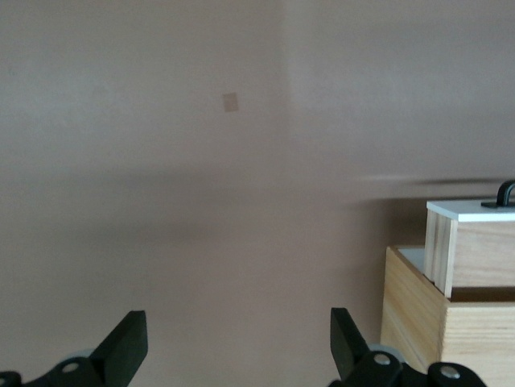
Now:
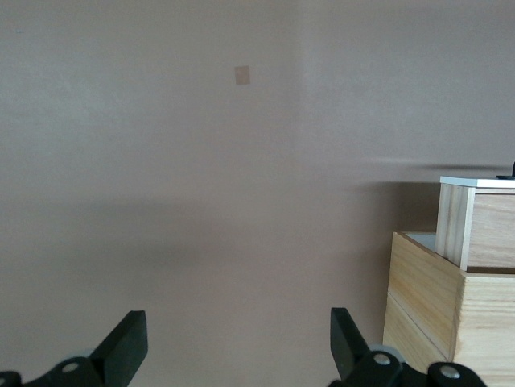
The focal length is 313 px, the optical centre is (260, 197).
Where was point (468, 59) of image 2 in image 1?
[458, 73]
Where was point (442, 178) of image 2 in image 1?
[428, 204]
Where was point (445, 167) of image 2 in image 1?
[436, 182]
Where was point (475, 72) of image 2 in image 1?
[466, 87]
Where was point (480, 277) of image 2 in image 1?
[462, 307]
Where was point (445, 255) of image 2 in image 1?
[432, 279]
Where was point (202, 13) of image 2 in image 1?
[187, 42]
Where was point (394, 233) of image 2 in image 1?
[387, 248]
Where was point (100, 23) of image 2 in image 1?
[89, 59]
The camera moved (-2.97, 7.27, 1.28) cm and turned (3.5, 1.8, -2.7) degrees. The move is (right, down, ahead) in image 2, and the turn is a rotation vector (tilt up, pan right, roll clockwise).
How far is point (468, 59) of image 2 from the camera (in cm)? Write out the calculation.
In image 1: (458, 73)
Lens distortion: small
Corrected for the turn = (458, 73) rotated by (-3.5, -1.8, 2.7) degrees = (446, 106)
Disparity in y = 106 − 59 = 47 px
Pixels from centre = 106 − 197 = -91 px
Depth = (focal length × move down − pixels from centre × move ahead) / disparity = (313 × 7.27 − (-91) × 1.28) / 47 = (2275.51 − (-116.48)) / 47 = 2391.99 / 47 = 50.9 cm
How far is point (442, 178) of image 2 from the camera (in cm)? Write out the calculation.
In image 1: (428, 204)
Lens distortion: small
Corrected for the turn = (428, 204) rotated by (-3.5, -1.8, 2.7) degrees = (415, 231)
Disparity in y = 231 − 178 = 53 px
Pixels from centre = 231 − 197 = 34 px
Depth = (focal length × move down − pixels from centre × move ahead) / disparity = (313 × 7.27 − 34 × 1.28) / 53 = (2275.51 − 43.52) / 53 = 2231.99 / 53 = 42.1 cm
